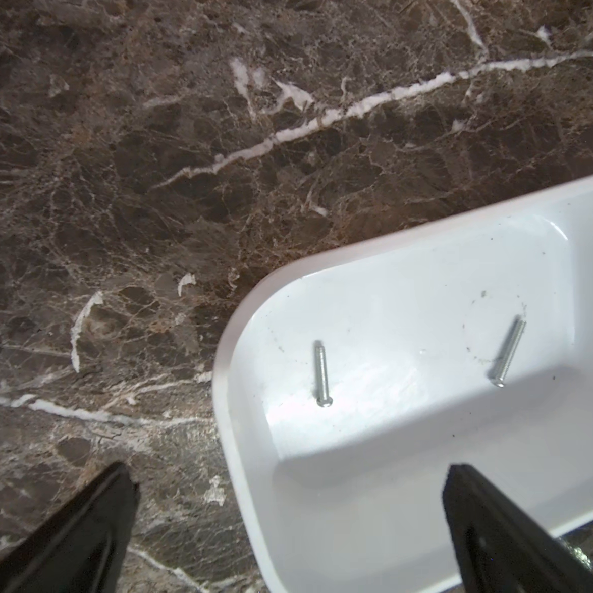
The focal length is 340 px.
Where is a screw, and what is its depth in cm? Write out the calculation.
Position in the image: (498, 375)
Edges: (495, 385), (520, 317)
Size in pixels = √((520 - 495)² + (385 - 317)²) = 72 px
True size ≈ 4.6 cm
Distance = focal length × true size / size in pixels = 340 × 4.6 / 72 = 21.7 cm
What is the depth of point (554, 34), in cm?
19.9
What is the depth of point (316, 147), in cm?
18.3
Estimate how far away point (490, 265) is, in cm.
21.4
